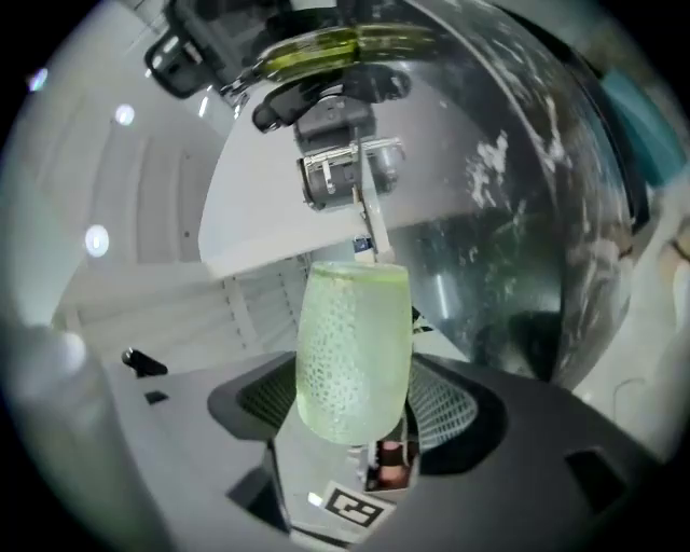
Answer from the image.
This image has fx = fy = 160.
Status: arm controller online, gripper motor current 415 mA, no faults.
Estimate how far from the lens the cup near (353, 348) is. Roughly 7.2cm
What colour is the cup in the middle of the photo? Pale green
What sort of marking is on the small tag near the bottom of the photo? A black and white square code
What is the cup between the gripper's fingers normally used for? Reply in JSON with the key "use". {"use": "holding drinks"}
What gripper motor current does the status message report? The gripper motor current is 415 mA.
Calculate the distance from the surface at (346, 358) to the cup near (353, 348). Roughly 0.6cm
